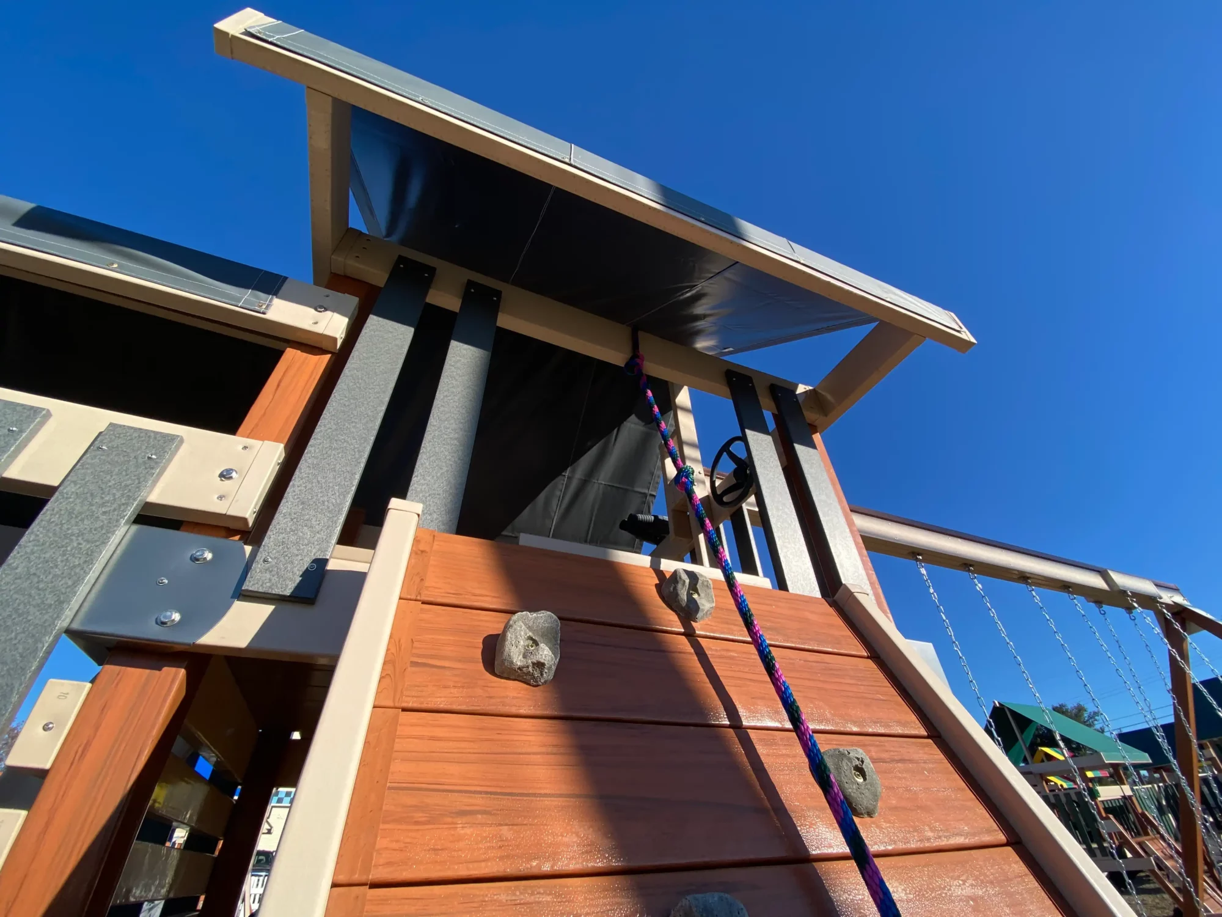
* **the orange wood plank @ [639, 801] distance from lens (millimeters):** 1150
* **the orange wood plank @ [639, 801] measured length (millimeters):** 1050
